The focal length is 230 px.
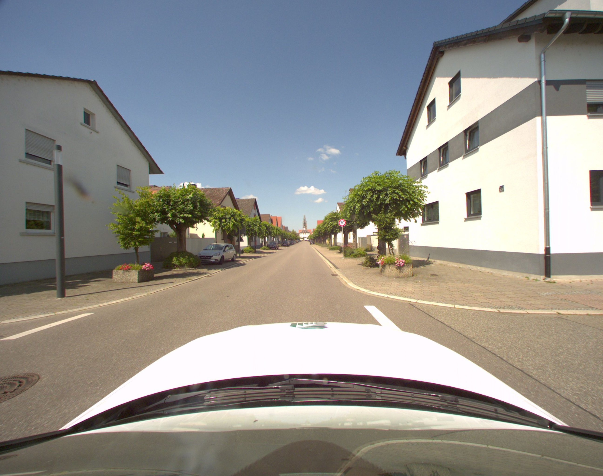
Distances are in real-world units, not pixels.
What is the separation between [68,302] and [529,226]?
14.4 metres

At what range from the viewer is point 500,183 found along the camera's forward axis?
27.7 feet

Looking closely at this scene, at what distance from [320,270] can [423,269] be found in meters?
5.03

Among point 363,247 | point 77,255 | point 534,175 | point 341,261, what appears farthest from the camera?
point 363,247

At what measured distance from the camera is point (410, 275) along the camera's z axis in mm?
9016

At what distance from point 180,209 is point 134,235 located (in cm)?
340

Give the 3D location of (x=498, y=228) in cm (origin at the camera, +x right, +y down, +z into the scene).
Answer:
(737, -31, 861)

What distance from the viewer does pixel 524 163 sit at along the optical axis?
7487 mm

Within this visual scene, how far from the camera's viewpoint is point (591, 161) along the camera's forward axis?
711cm

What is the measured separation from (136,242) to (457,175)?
14.8 metres

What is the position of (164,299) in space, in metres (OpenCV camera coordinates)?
(-4.22, 1.85, 6.74)

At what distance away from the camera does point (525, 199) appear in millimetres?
7486

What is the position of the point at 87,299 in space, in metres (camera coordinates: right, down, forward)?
(-6.59, 1.87, 6.83)

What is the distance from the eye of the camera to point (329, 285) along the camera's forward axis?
8.03 m

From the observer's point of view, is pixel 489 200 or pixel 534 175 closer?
pixel 534 175

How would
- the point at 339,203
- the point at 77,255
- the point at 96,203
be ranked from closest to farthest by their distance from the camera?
the point at 77,255, the point at 96,203, the point at 339,203

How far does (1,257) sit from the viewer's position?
8.00 meters

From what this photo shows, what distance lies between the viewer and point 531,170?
23.8 feet

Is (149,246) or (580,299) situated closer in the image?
(580,299)

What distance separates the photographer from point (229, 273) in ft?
41.7

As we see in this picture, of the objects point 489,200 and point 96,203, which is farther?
point 96,203

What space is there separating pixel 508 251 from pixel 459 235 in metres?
2.67

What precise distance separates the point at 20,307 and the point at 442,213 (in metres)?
16.5
